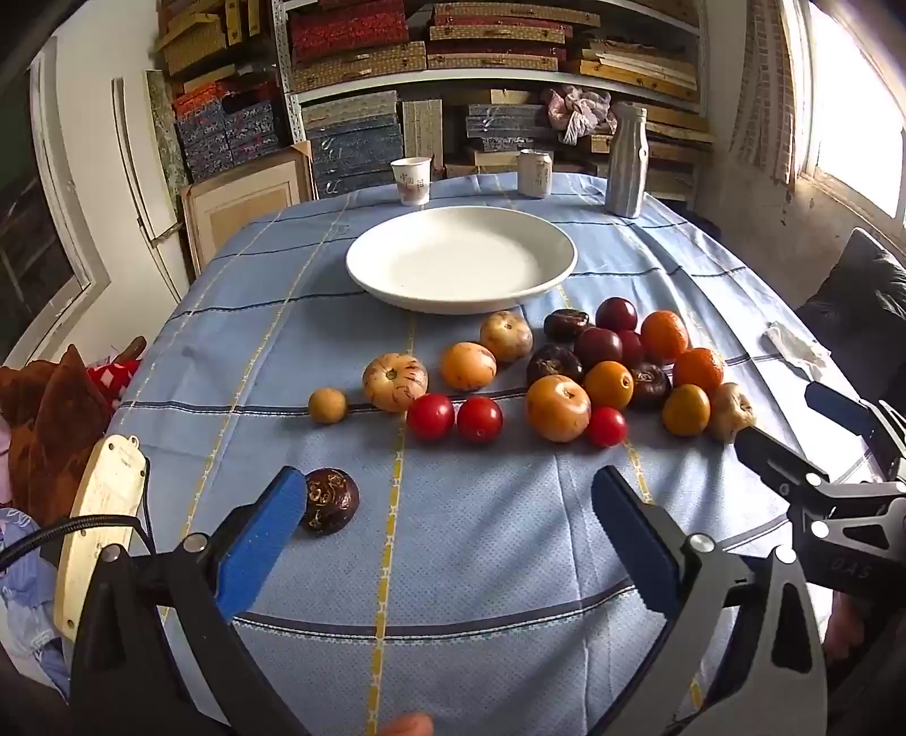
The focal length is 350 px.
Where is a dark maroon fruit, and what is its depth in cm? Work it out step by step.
Position in the image: (552, 359)
Opposite edges: (527, 365), (581, 363)
Size in pixels = √((581 - 527)² + (365 - 363)²) = 54 px
Actual size ≈ 4.1 cm
Distance = focal length · actual size / size in pixels = 350 · 4.1 / 54 = 26.6 cm
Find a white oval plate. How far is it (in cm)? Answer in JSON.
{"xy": [445, 259], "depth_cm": 39.9}
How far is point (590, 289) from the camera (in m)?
0.352
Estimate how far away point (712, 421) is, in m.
0.198
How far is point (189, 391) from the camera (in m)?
0.278
